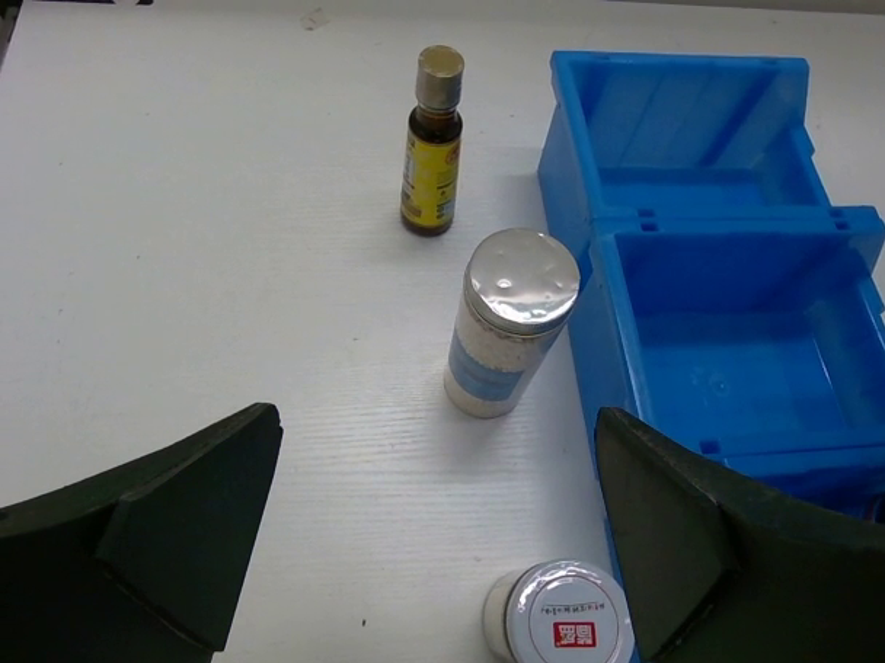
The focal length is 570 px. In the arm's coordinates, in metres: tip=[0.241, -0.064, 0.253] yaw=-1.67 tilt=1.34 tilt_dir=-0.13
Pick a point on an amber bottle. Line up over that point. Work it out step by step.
Amber bottle: at (433, 141)
Going straight down, the gripper lands at: (397, 544)
Gap right in the image ~ 0.008 m
Gap up in the image ~ 0.245 m
Image right, in the arm's axes = (cos(yaw), sin(yaw)) = (cos(-1.67), sin(-1.67)) = (-0.099, -0.995)
Image up, in the arm's axes = (-sin(yaw), cos(yaw)) = (0.995, -0.099)
Move = gap right * image right + gap up * image up = 0.008 * (-0.099, -0.995) + 0.245 * (0.995, -0.099) = (0.243, -0.032) m
Target = tip + move = (0.241, -0.064) + (0.243, -0.032) = (0.484, -0.096) m
Distance to move = sqrt(0.243**2 + (-0.032)**2) = 0.245 m
Lined up before the move (within 0.02 m)? 0.245 >= 0.02, so no
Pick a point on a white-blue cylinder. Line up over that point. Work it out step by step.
White-blue cylinder: at (510, 322)
Going straight down, the gripper lands at: (397, 544)
Gap right in the image ~ 0.045 m
Gap up in the image ~ 0.085 m
Image right, in the arm's axes = (cos(yaw), sin(yaw)) = (cos(-1.67), sin(-1.67)) = (-0.099, -0.995)
Image up, in the arm's axes = (-sin(yaw), cos(yaw)) = (0.995, -0.099)
Move = gap right * image right + gap up * image up = 0.045 * (-0.099, -0.995) + 0.085 * (0.995, -0.099) = (0.080, -0.053) m
Target = tip + move = (0.241, -0.064) + (0.080, -0.053) = (0.321, -0.117) m
Distance to move = sqrt(0.080**2 + (-0.053)**2) = 0.096 m
Lined up before the move (within 0.02 m)? 0.096 >= 0.02, so no
